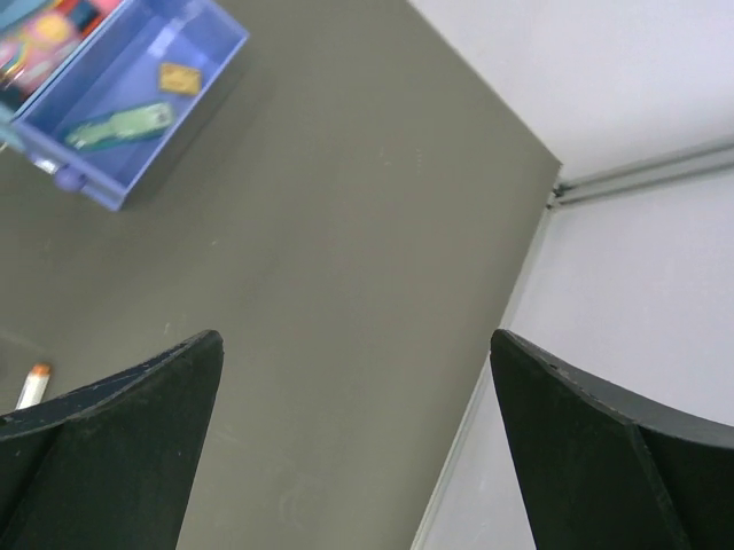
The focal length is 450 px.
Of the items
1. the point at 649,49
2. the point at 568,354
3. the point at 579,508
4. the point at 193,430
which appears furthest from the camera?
the point at 568,354

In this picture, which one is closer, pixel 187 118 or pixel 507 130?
pixel 187 118

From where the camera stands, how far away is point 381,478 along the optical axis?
1.582 ft

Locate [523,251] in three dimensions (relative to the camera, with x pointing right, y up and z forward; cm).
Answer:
(21.3, 3.7, 61.0)

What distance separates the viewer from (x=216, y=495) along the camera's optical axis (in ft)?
1.31

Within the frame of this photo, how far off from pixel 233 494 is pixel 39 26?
0.40 meters

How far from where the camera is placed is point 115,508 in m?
0.08

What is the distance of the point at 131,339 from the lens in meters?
0.37

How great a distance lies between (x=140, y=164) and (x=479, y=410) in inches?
18.43

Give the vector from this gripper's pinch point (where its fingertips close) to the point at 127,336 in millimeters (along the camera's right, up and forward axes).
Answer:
(-195, -28, 222)

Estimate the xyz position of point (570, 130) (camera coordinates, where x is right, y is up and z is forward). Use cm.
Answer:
(27.3, 20.0, 59.8)

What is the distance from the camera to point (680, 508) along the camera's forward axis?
2.43 inches

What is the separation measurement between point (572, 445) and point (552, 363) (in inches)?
0.90

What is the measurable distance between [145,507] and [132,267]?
32.3 cm

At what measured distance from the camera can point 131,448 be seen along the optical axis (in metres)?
0.09

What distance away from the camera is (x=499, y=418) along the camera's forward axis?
562 mm

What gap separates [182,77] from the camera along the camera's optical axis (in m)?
0.39

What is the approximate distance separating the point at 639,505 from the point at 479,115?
577 millimetres

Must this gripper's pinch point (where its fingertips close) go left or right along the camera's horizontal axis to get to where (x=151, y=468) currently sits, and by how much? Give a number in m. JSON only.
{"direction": "left", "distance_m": 0.044}

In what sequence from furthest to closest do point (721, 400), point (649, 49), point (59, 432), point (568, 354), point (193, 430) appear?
1. point (568, 354)
2. point (649, 49)
3. point (721, 400)
4. point (193, 430)
5. point (59, 432)

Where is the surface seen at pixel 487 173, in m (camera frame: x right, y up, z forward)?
(0.157, 0.137, 0.583)

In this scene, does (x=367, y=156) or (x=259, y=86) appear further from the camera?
(x=367, y=156)

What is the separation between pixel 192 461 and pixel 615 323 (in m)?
0.52

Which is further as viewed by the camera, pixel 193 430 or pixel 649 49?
pixel 649 49

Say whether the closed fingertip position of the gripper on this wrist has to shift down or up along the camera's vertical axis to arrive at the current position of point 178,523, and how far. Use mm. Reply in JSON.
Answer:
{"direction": "down", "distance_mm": 42}

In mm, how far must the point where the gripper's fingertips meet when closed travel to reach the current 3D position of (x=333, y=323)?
318

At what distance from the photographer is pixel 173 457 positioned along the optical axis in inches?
4.34
